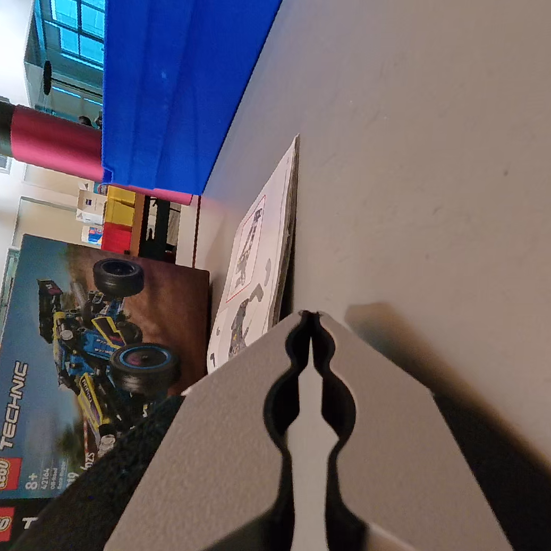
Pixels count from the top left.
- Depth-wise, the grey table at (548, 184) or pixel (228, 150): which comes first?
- the grey table at (548, 184)
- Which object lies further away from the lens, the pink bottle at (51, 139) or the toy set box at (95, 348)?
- the pink bottle
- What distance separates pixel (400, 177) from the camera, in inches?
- 5.5 in
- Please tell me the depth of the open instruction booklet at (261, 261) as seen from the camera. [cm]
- 24.6 cm
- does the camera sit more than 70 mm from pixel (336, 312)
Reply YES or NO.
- YES
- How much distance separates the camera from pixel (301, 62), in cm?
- 26.1 cm
